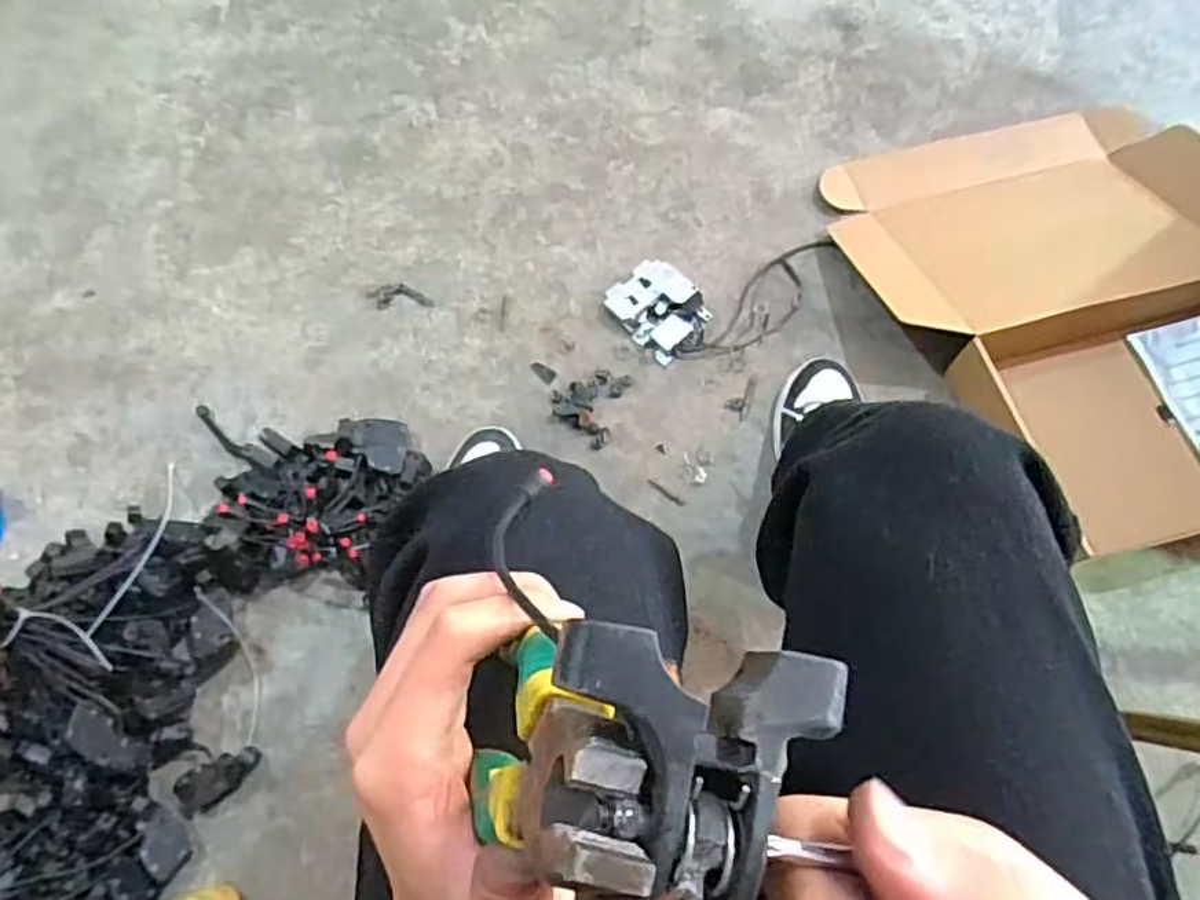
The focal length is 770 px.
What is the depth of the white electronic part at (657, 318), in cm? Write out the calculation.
Opposite edges: (633, 268), (697, 344)
Physical span ≈ 12.2 cm
Apparent span = sqrt((697 - 633)^2 + (344 - 268)^2) = 99 px
Depth = focal length * physical span / apparent span = 770 * 12.2 / 99 = 94.9 cm
